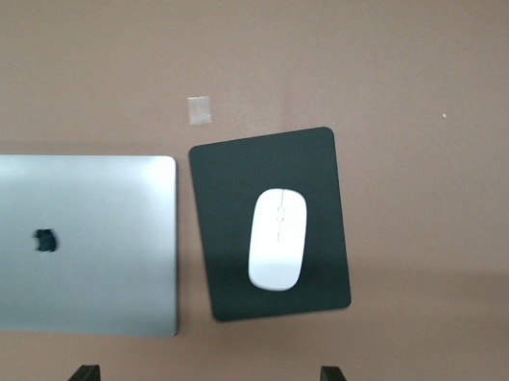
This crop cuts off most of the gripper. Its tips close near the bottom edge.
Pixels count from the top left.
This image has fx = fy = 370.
<question>How much more forward travel do the fingers need to be level with the white mouse in cm?</question>
<answer>26.1</answer>
<question>Say whether I should move up or down, in my camera's view, to point at the white mouse.</question>
<answer>up</answer>
<question>Determine the axial distance between the fingertips and the silver laptop. Give it in cm.</question>
<answer>27.4</answer>
<question>How far should you strafe to line up with the white mouse in cm?</question>
<answer>right 6.1</answer>
<question>Is the gripper currently to the right of the silver laptop, so that it must move left? Answer yes or no.</question>
<answer>yes</answer>
<question>How far should the fingers shift up or down, in the wrist frame, to be in line with the silver laptop in cm?</question>
<answer>up 2.9</answer>
